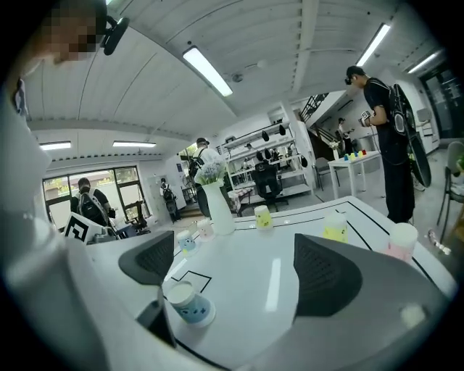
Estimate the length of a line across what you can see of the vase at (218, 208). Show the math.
Physical size: about 8.4 cm
Edges: (209, 211), (227, 206)
Size in the image = sqrt((227 - 209)^2 + (211 - 206)^2) = 19 px
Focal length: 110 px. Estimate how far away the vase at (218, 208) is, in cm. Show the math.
Depth = focal length * physical size / size in the image = 110 * 8.4 / 19 = 48.6 cm
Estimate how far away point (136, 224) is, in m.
2.594
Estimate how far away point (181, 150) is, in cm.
424.5
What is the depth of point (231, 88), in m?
2.063
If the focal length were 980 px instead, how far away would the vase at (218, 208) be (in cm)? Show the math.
Depth = focal length * physical size / size in the image = 980 * 8.4 / 19 = 433.3 cm
